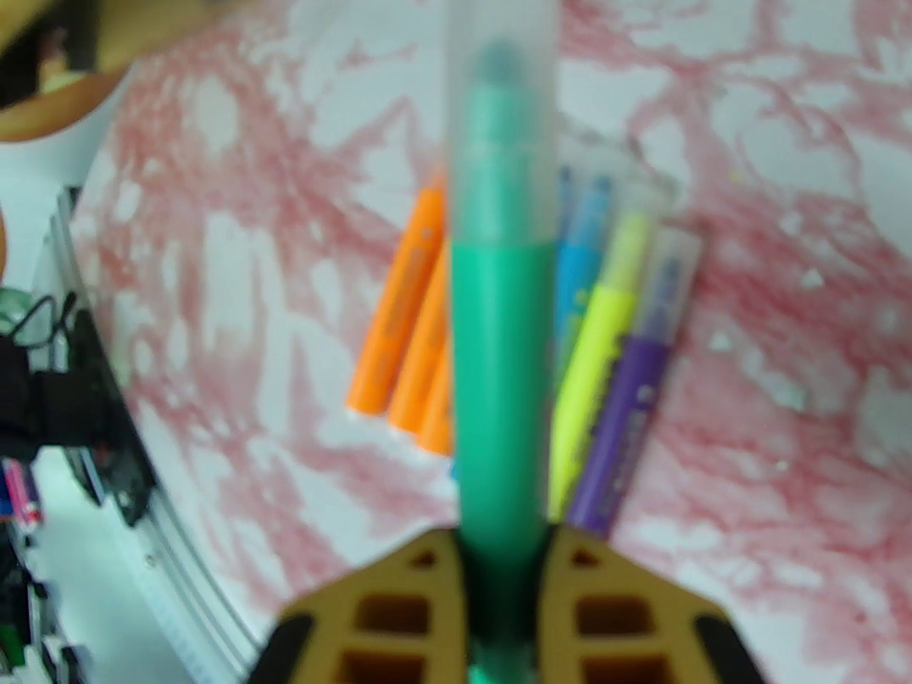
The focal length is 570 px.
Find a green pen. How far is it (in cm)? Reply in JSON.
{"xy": [503, 44], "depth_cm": 6.4}
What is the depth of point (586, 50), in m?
0.208
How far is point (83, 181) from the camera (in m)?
0.507
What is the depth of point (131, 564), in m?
0.329
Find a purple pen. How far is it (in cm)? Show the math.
Location: (675, 249)
Opposite edges: (614, 374), (659, 388)
Size in the image = √((659 - 614)² + (388 - 374)²) = 47 px
Real size ≈ 1.5 cm
Depth = focal length × real size / size in the image = 570 × 1.5 / 47 = 18.2 cm
